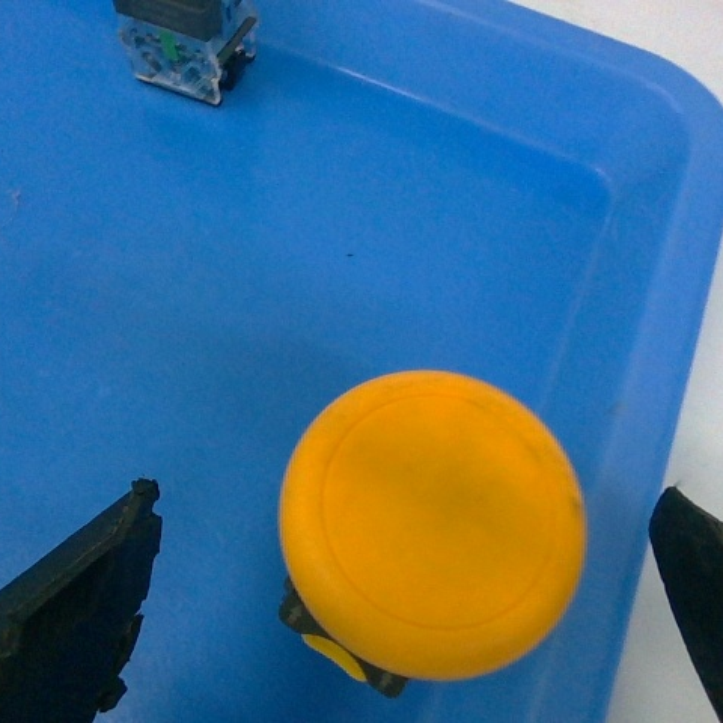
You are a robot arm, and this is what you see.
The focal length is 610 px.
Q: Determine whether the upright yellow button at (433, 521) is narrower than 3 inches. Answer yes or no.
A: Yes.
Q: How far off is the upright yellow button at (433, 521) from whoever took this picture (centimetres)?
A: About 7 centimetres.
